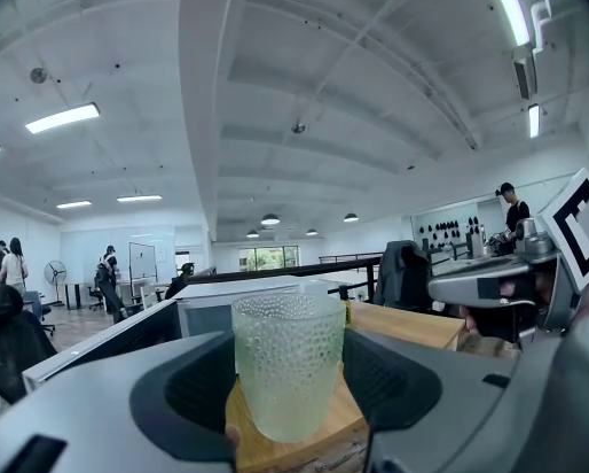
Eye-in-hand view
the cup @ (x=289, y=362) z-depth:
0.07 m
